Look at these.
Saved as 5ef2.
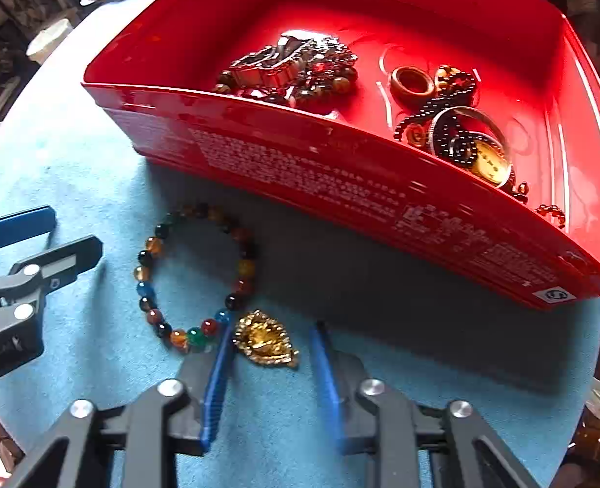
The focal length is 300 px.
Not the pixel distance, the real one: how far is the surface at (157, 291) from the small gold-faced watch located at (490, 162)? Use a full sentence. As the crow flies, the surface at (157, 291) to the small gold-faced watch located at (490, 162) is 0.185 metres.
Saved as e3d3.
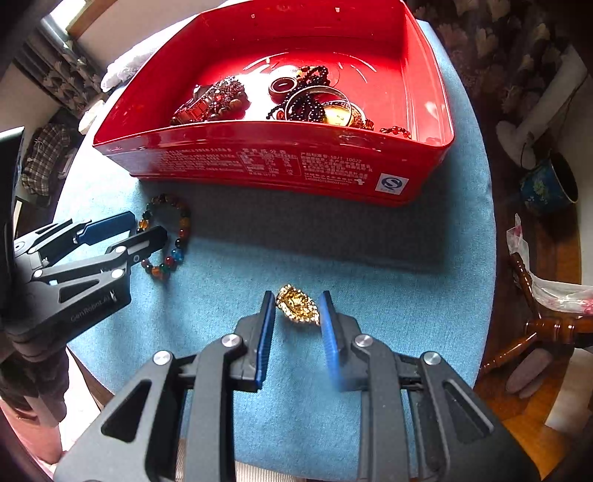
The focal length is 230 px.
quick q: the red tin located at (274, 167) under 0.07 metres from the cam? no
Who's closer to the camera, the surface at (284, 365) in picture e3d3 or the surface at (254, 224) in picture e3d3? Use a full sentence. Out of the surface at (284, 365) in picture e3d3 and the surface at (254, 224) in picture e3d3, closest to the camera is the surface at (284, 365) in picture e3d3.
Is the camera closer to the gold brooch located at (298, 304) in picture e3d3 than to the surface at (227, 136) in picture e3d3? no
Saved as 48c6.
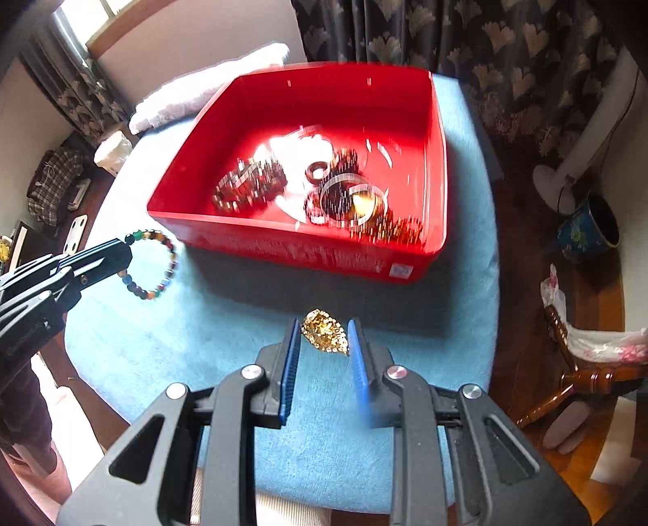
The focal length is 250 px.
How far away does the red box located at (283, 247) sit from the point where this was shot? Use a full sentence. By my estimate, the red box located at (283, 247) is 0.182 metres from the camera.
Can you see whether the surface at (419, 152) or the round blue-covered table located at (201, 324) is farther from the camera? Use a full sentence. Between the surface at (419, 152) and the round blue-covered table located at (201, 324), the more distant from the lens is the surface at (419, 152).
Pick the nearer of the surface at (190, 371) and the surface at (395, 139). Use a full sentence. When the surface at (190, 371) and the surface at (395, 139) are compared by distance to the camera, the closer is the surface at (190, 371).
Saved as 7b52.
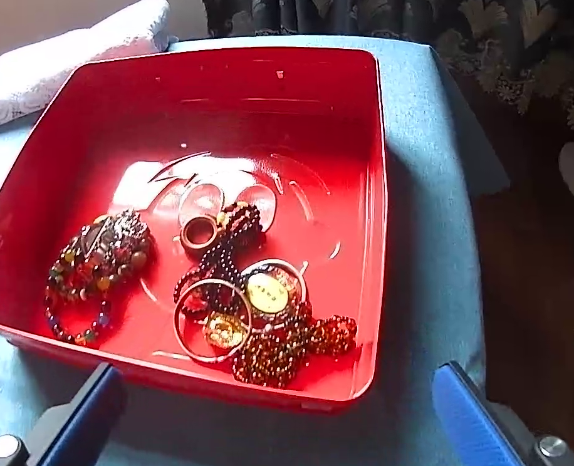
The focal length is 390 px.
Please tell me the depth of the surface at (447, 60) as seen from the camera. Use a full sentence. The surface at (447, 60) sits 0.898 metres from the camera.
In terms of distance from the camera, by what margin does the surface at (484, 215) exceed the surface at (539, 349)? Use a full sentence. Subtracting the depth of the surface at (539, 349) from that of the surface at (484, 215) gives 0.177 metres.
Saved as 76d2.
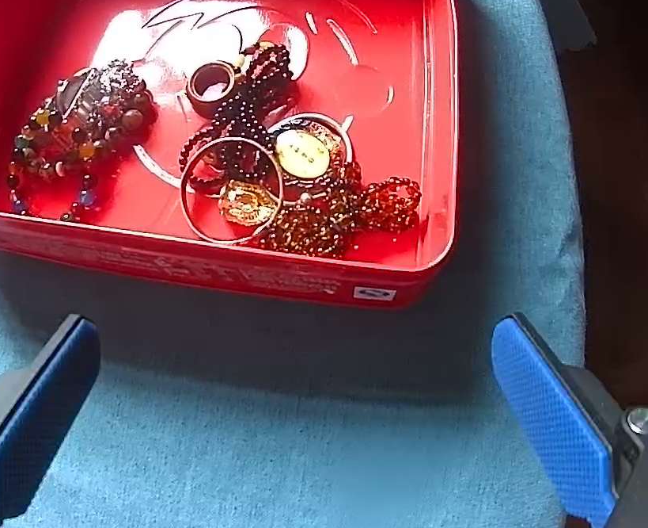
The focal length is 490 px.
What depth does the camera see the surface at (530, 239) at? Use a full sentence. The distance between the camera and the surface at (530, 239) comes out to 0.210 metres.
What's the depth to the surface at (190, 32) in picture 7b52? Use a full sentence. The image puts the surface at (190, 32) in picture 7b52 at a depth of 0.859 metres.
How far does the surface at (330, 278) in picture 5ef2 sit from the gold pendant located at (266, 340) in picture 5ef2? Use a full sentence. The straight-line distance between the gold pendant located at (266, 340) in picture 5ef2 and the surface at (330, 278) in picture 5ef2 is 0.039 metres.
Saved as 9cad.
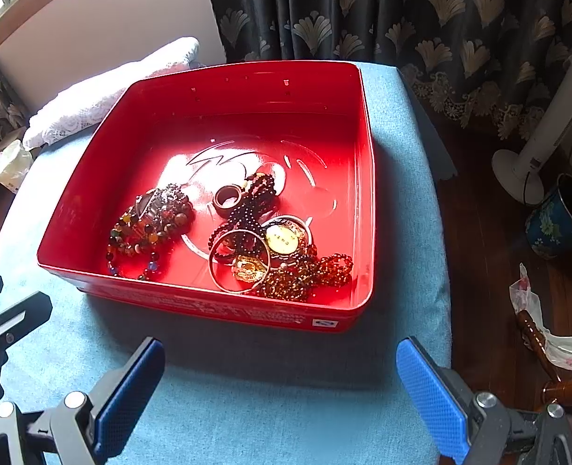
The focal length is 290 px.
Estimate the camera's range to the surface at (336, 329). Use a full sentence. In this image, the depth of the surface at (336, 329) is roughly 0.181 metres.
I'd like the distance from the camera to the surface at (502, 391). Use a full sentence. In camera coordinates, the surface at (502, 391) has a depth of 0.541 metres.
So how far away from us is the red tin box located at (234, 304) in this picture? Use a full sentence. The red tin box located at (234, 304) has a depth from the camera of 0.153 metres.
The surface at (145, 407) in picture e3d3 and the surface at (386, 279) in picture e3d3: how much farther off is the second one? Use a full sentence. From the camera, the surface at (386, 279) in picture e3d3 is more distant than the surface at (145, 407) in picture e3d3 by 0.086 metres.
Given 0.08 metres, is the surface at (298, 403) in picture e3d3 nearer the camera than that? no
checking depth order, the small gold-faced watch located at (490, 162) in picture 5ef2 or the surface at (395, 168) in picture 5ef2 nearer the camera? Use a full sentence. The small gold-faced watch located at (490, 162) in picture 5ef2 and the surface at (395, 168) in picture 5ef2 differ in depth, and the closer of them is the surface at (395, 168) in picture 5ef2.
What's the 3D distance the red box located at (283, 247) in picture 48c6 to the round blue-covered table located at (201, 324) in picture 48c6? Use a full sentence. The distance separating the red box located at (283, 247) in picture 48c6 and the round blue-covered table located at (201, 324) in picture 48c6 is roughly 0.112 metres.
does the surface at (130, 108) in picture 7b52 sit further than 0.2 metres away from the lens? yes
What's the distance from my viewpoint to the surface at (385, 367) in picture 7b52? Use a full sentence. Measured from the camera, the surface at (385, 367) in picture 7b52 is 0.206 metres away.
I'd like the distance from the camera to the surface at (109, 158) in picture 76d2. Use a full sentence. The distance between the lens and the surface at (109, 158) in picture 76d2 is 0.230 metres.
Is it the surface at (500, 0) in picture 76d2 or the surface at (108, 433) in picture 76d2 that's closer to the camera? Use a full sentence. Of the two, the surface at (500, 0) in picture 76d2 and the surface at (108, 433) in picture 76d2, the one nearest the camera is the surface at (108, 433) in picture 76d2.
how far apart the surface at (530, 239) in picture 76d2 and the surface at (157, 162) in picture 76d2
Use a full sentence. Measured point to point, the surface at (530, 239) in picture 76d2 and the surface at (157, 162) in picture 76d2 are 0.184 metres apart.
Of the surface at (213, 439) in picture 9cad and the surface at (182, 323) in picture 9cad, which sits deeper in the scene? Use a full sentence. From the camera's viewpoint, the farther of the surface at (213, 439) in picture 9cad and the surface at (182, 323) in picture 9cad is the surface at (182, 323) in picture 9cad.
